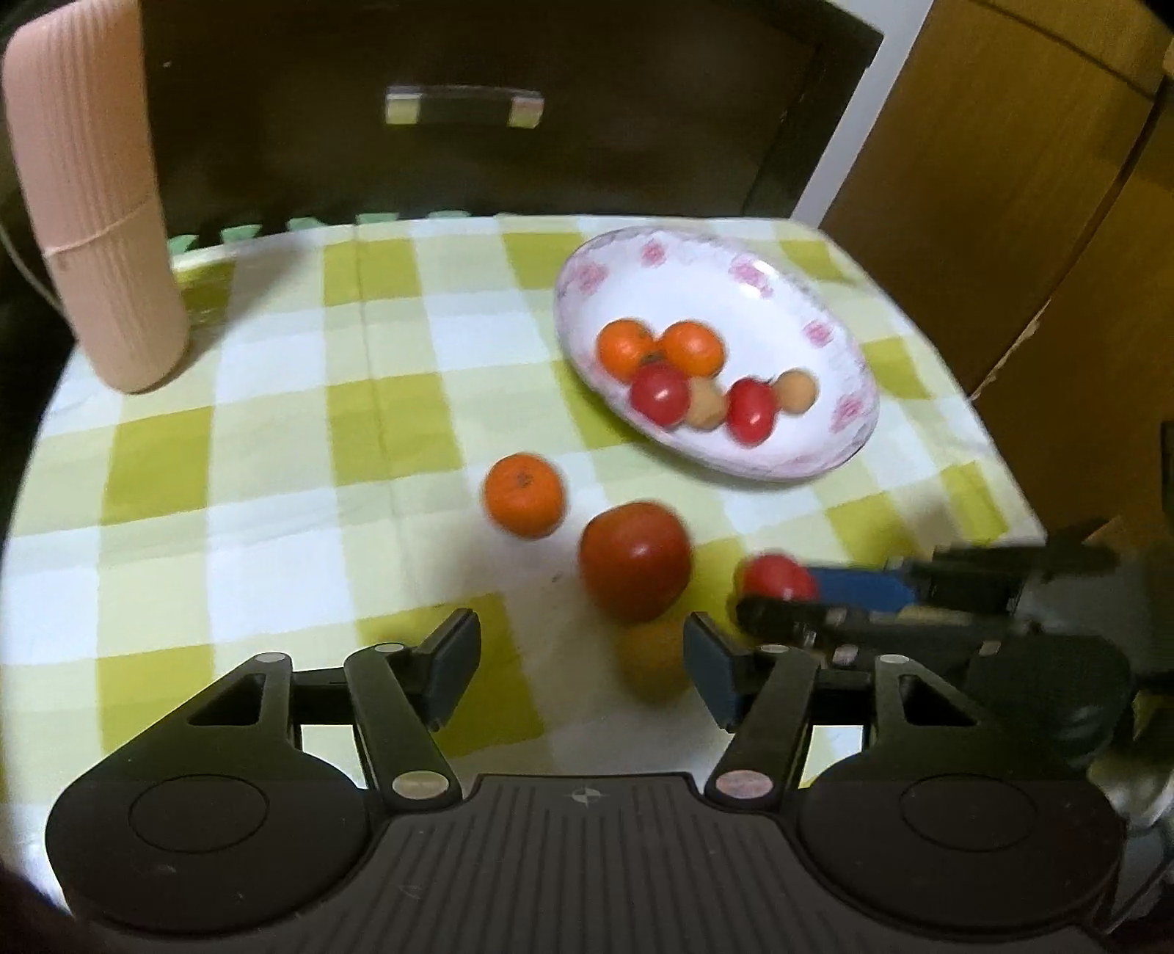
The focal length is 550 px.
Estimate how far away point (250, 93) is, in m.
0.20
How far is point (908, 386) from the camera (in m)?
0.34
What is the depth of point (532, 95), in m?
0.26
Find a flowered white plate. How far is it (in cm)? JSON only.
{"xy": [658, 276], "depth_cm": 30.9}
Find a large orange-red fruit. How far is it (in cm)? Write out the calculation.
Position in the image: (633, 551)
Opposite edges: (616, 508), (657, 615)
Apparent size = sqrt((657 - 616)^2 + (615 - 508)^2) = 115 px
True size: about 4.1 cm
Distance = focal length * true size / apparent size = 550 * 4.1 / 115 = 19.6 cm
